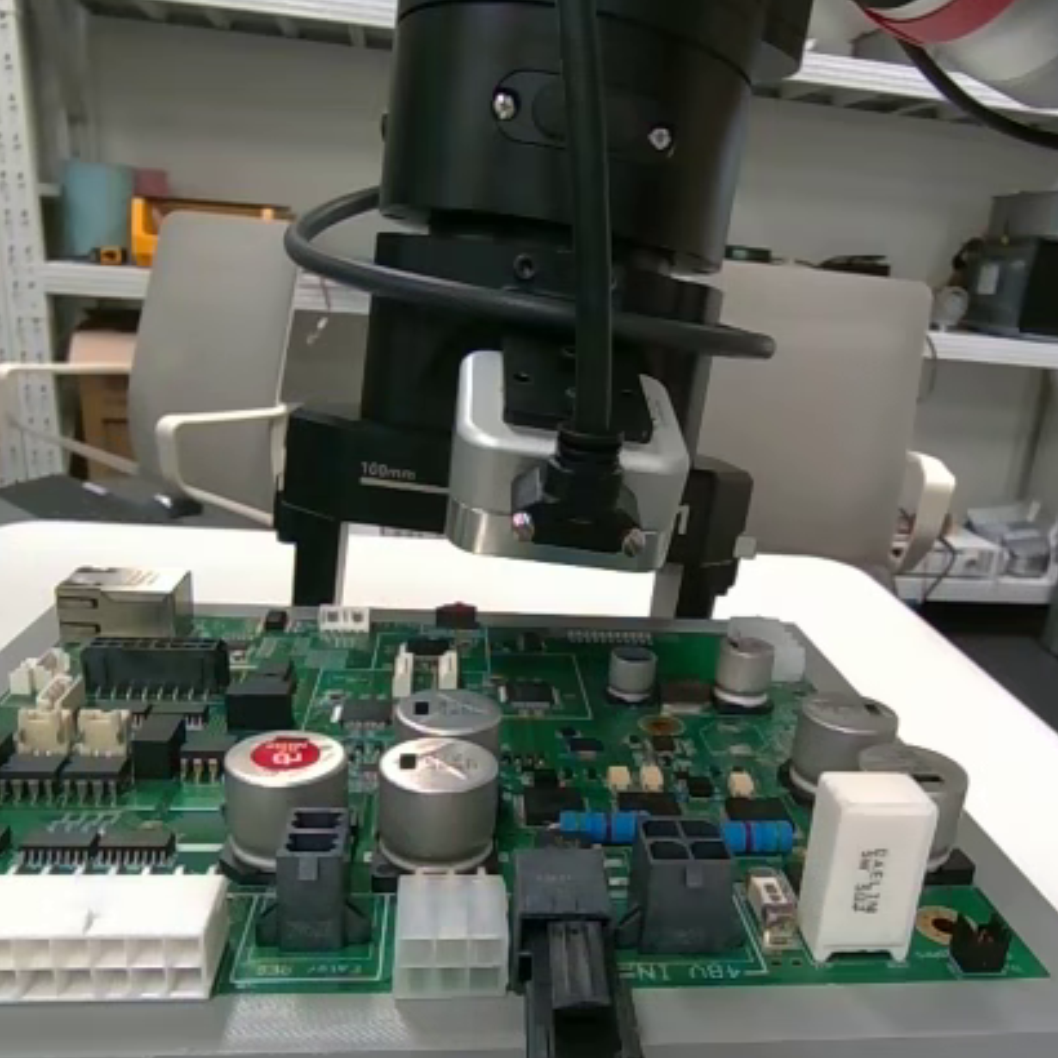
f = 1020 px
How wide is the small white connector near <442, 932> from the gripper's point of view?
0.014 m
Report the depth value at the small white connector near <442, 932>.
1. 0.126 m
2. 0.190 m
1.
